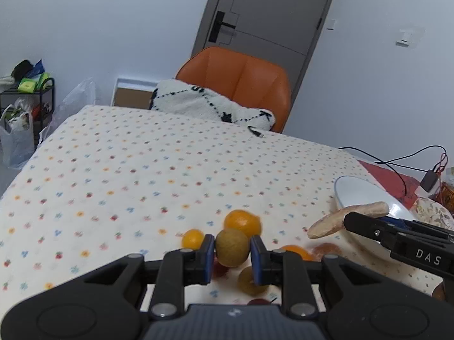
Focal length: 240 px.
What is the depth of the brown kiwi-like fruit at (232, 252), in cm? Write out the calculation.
Actual size ≈ 2.5 cm
Edge pixels: (232, 228), (232, 267)
Apparent size = 267 − 228 = 39 px
Distance = focal length × actual size ÷ apparent size = 240 × 2.5 ÷ 39 = 15.4 cm
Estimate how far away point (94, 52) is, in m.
1.228
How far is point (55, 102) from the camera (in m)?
1.331
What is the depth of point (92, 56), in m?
1.241
